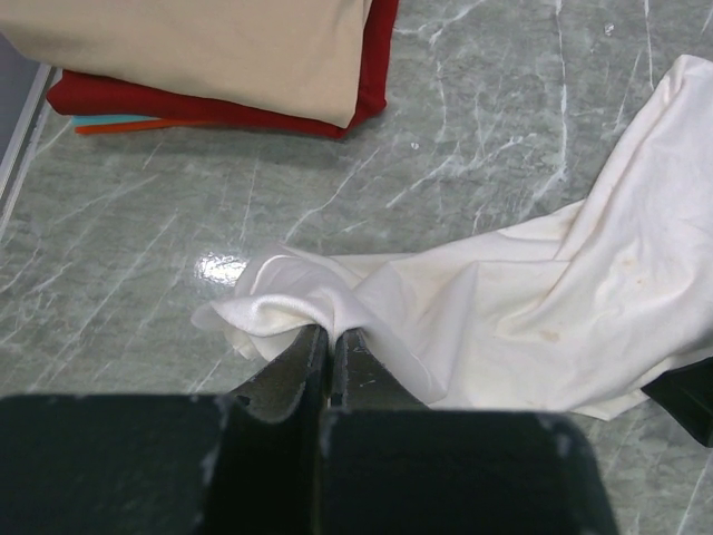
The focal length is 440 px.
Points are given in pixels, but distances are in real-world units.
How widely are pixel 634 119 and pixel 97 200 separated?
1.681ft

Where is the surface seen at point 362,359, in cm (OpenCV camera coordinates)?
(0.2, 2.1, 10.1)

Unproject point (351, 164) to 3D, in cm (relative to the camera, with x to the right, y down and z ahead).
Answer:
(-0.3, -9.7, 39.8)

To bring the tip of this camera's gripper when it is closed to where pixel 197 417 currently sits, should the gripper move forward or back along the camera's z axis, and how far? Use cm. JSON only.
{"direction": "back", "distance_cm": 11.6}

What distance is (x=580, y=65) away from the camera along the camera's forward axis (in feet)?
1.447

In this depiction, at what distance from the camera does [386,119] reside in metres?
0.409

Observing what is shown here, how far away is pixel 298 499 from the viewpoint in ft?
0.212

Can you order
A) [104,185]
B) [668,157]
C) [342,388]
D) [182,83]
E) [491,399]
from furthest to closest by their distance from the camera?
[668,157]
[104,185]
[491,399]
[182,83]
[342,388]

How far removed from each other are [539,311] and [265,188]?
0.257 m

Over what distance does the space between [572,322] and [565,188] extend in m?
0.132

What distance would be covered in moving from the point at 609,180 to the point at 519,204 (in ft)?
0.278

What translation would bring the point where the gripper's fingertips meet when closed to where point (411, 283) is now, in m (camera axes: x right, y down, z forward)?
(0.052, -0.007, 0.208)

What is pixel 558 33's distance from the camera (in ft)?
1.458

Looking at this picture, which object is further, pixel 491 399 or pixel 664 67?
pixel 664 67

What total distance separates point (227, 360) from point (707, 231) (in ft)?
1.501

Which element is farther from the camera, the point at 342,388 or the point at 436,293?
the point at 436,293

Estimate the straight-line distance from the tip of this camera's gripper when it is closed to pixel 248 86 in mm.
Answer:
220

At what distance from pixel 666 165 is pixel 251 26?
0.394 meters

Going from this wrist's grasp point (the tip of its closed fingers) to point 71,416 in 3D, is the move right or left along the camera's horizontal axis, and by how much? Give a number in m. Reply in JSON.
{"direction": "left", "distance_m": 0.016}

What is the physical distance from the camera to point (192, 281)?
14.45 inches

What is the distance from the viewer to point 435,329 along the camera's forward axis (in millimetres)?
341

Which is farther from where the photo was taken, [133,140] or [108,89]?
[133,140]

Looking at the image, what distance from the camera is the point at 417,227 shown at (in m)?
0.394

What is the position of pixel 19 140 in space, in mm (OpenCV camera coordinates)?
(-300, -116, 386)

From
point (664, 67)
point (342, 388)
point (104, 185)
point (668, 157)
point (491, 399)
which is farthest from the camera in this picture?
point (664, 67)

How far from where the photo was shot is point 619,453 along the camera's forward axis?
38.0 centimetres

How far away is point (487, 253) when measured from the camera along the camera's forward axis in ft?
1.221
